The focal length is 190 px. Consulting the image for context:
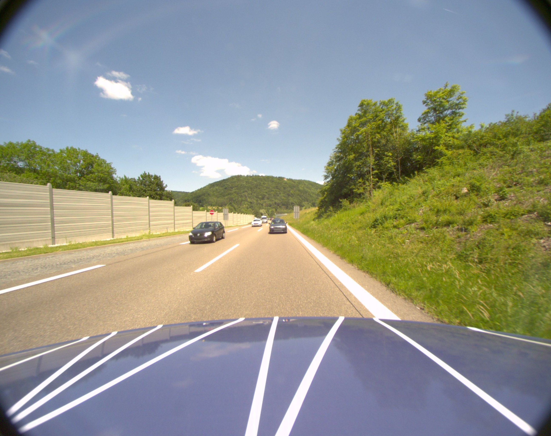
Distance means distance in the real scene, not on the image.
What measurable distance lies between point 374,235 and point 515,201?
18.3 feet

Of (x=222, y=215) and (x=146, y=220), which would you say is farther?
(x=222, y=215)

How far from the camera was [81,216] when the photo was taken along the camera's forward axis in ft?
48.5

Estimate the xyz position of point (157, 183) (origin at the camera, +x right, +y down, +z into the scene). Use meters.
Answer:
(-33.25, -10.23, 54.00)

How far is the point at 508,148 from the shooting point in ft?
42.8

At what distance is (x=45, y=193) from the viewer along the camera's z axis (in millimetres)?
12745

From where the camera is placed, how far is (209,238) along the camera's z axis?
12609mm

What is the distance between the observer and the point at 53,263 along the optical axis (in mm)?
8345

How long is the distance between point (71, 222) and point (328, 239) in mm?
18290

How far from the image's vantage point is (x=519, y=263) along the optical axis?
4.58 m

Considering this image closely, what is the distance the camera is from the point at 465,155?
16.3 metres

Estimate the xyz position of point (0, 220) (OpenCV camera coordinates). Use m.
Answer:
(-15.56, -0.01, 10.89)

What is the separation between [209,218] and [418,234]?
30.4 meters

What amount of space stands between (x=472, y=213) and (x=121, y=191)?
5459 centimetres

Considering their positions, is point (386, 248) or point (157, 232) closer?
point (386, 248)

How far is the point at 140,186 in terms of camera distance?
50.7m

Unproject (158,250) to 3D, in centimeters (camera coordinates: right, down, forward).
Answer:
(-680, 175, 1116)

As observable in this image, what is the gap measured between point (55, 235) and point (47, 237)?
1.56ft

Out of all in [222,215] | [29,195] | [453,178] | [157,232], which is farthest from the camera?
[222,215]

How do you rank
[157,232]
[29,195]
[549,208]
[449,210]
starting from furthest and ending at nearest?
[157,232] → [29,195] → [449,210] → [549,208]

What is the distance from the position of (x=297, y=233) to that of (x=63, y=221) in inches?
706

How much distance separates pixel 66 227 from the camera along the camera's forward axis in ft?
45.5

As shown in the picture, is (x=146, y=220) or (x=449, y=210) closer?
(x=449, y=210)
